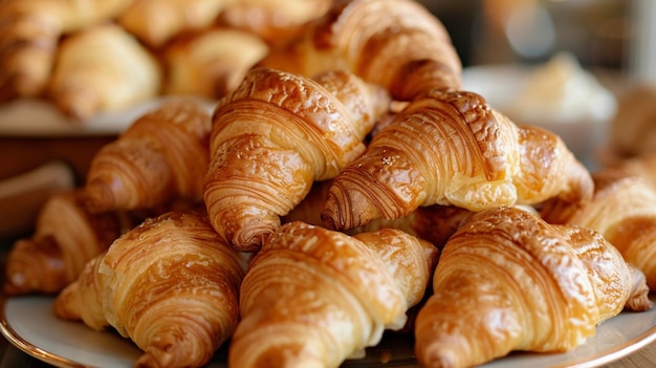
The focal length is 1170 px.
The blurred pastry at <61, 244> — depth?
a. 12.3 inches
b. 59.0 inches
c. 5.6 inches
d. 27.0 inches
d

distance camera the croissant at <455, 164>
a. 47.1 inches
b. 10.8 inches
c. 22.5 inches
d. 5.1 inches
c

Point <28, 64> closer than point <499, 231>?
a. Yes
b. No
b

